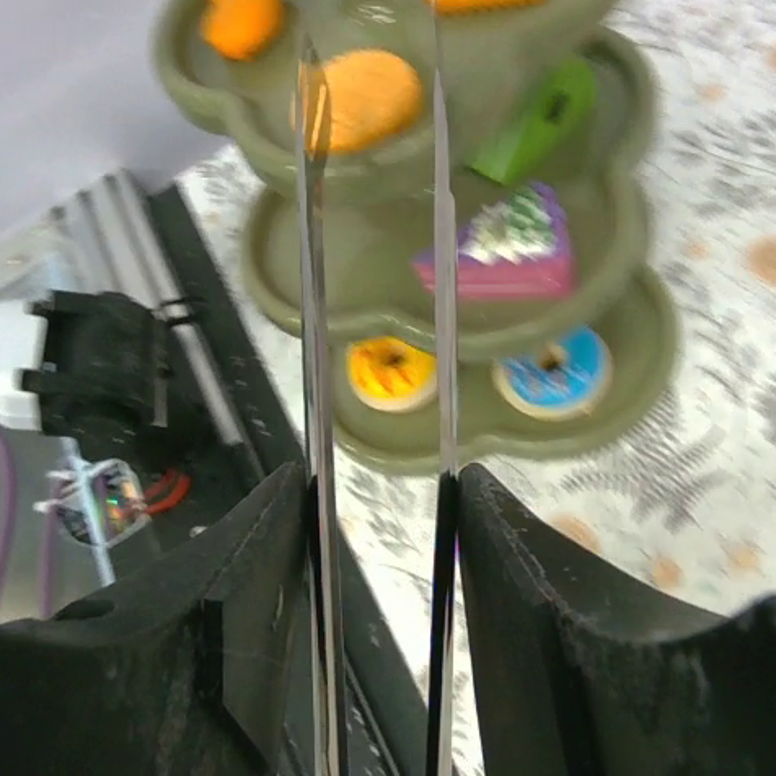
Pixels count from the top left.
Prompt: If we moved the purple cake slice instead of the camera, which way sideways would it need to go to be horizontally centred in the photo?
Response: left

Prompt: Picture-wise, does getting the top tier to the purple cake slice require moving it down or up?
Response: down

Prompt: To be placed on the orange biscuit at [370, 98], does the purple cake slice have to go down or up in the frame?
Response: up

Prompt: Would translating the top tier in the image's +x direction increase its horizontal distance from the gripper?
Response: yes

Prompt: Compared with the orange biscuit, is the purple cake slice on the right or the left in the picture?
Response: right

